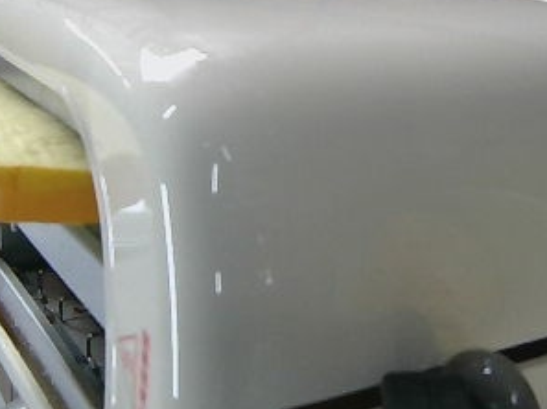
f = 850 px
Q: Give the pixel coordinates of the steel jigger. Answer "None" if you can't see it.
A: None
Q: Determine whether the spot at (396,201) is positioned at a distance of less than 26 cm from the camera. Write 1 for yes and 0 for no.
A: 1
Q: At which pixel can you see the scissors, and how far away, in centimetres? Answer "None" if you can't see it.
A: None
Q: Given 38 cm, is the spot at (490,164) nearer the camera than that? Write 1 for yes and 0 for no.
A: 1
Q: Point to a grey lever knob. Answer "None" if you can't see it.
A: (487,387)
